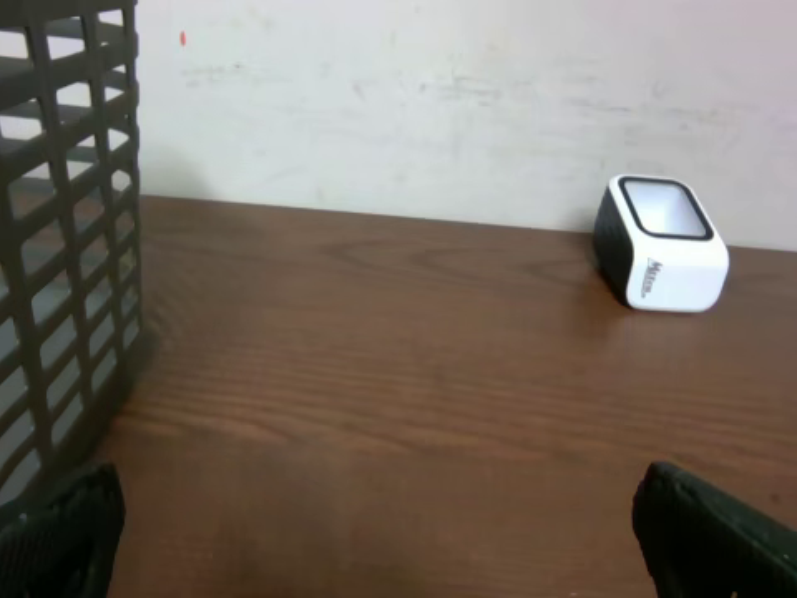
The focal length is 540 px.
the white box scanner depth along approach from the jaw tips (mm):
364
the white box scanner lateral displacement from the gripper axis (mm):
241 to the right
